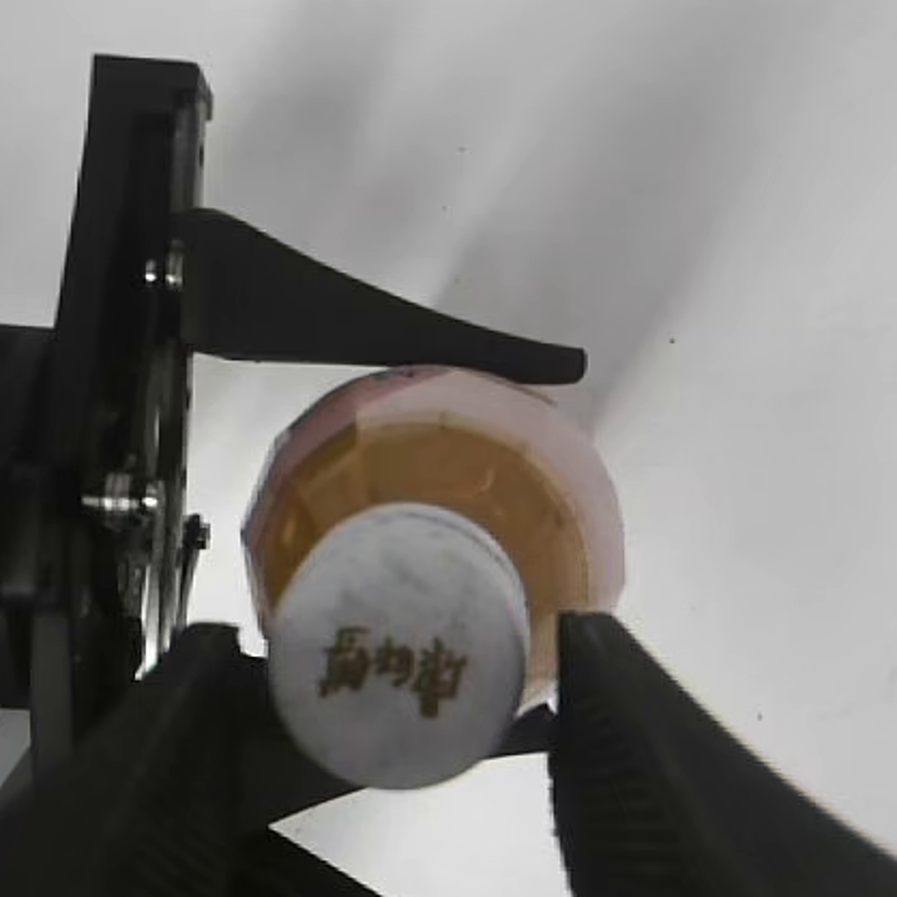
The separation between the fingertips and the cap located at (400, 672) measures 0.6 in.
